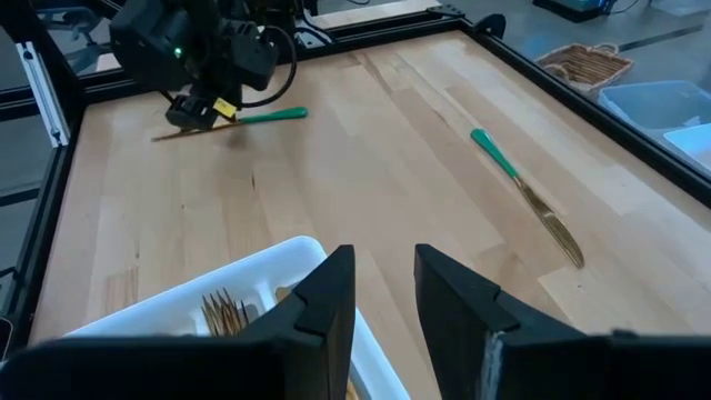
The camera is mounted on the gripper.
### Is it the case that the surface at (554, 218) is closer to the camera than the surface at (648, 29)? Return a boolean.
True

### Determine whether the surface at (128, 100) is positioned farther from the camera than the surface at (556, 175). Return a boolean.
True

